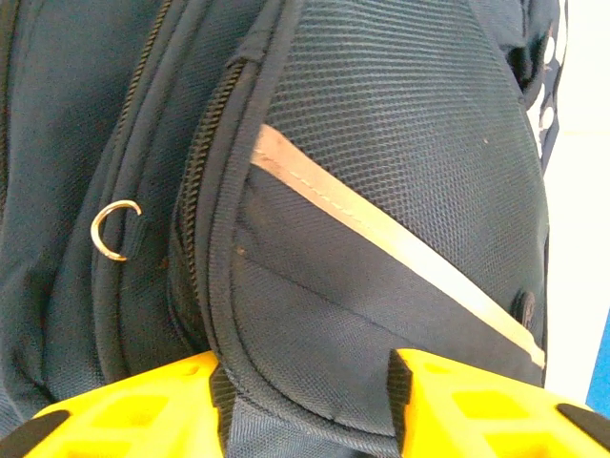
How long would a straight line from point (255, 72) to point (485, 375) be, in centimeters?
Around 8.0 centimeters.
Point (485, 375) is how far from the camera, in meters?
Around 0.074 meters.
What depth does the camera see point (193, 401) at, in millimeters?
Around 70 millimeters.
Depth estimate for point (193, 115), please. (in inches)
Around 3.8 inches.
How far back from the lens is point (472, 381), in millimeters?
Around 72 millimeters.
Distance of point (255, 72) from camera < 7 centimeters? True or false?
False.
